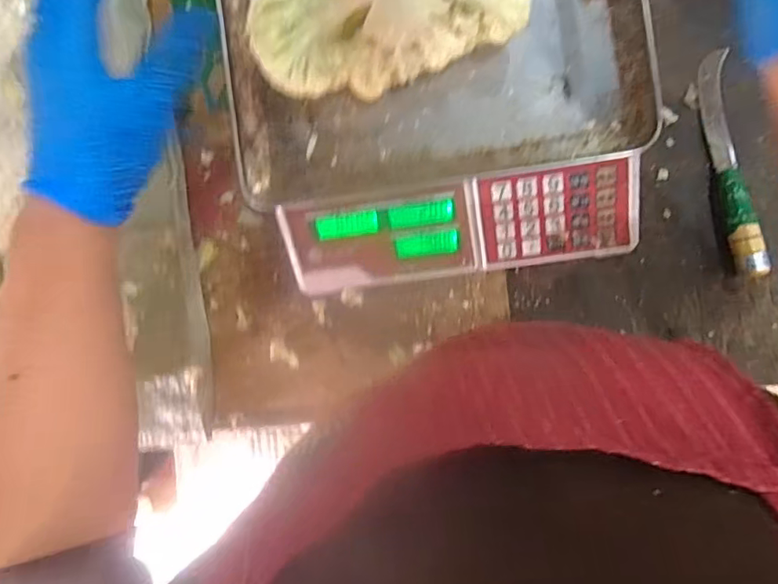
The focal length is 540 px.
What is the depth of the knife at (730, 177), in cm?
48.1
